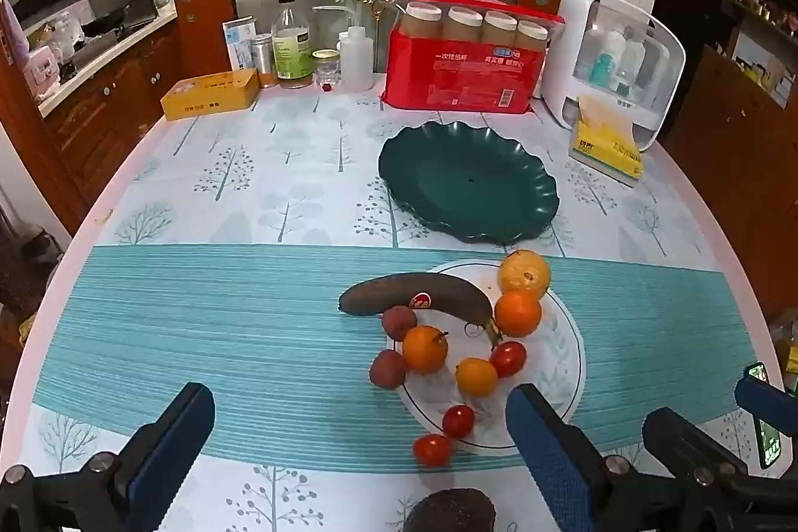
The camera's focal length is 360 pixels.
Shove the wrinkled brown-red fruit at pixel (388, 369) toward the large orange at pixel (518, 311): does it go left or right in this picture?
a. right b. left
a. right
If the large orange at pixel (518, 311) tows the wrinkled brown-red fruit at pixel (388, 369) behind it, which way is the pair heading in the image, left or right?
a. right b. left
a. right
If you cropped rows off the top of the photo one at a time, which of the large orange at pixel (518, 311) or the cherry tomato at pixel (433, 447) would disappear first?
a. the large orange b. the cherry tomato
a. the large orange
